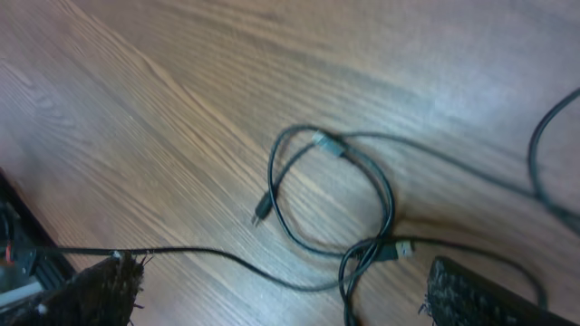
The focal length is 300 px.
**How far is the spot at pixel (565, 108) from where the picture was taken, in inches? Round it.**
8 inches

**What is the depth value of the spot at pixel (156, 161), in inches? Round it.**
15 inches

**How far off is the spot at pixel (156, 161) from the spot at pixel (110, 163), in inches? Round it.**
4 inches

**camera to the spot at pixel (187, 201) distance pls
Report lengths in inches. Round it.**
14 inches

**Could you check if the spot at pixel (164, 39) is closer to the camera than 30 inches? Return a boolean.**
True

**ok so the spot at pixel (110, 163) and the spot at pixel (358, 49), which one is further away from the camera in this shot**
The spot at pixel (110, 163)

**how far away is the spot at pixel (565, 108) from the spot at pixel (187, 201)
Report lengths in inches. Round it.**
15 inches

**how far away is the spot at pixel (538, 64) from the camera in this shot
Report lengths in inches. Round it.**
8 inches

